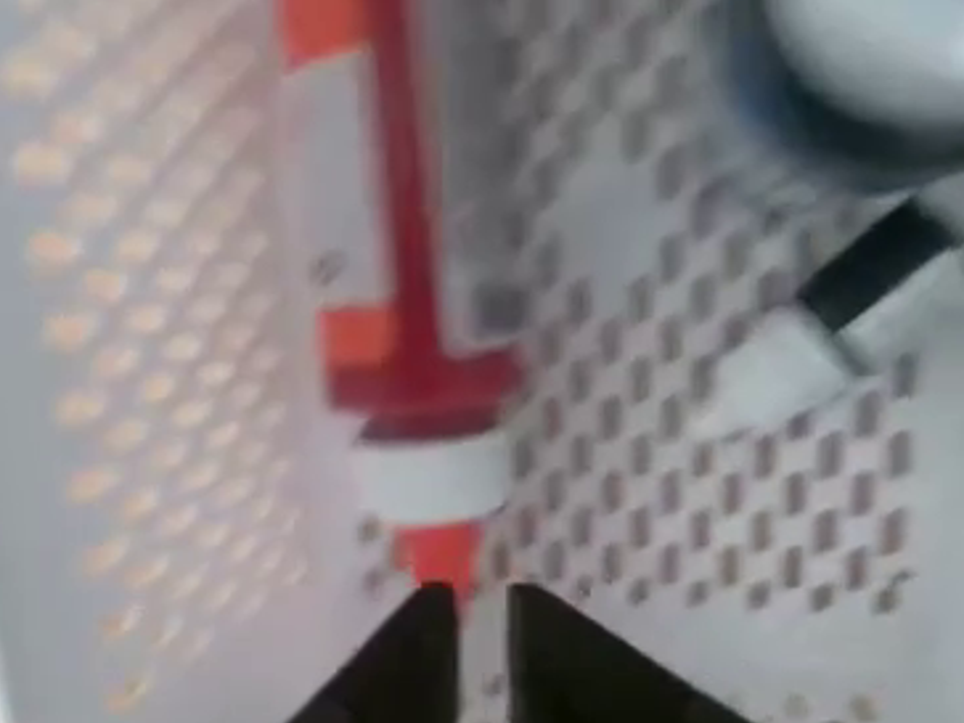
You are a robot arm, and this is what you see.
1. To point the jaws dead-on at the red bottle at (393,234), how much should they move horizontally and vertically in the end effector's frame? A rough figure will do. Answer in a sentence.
Shift 12 mm left and 46 mm up.
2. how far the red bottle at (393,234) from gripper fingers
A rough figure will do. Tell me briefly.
About 61 mm from the red bottle at (393,234).
